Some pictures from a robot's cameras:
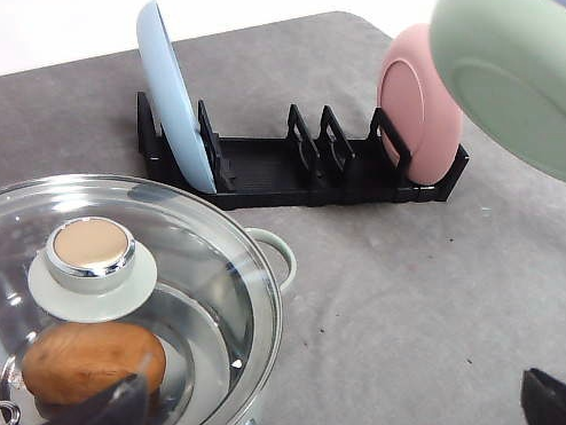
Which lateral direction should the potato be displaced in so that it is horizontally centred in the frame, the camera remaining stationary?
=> right
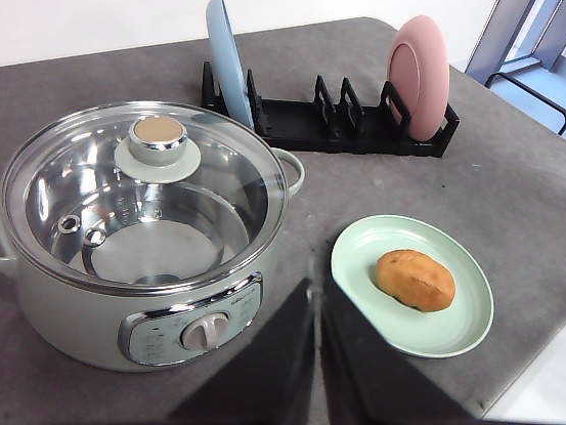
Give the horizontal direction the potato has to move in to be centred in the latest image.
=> left
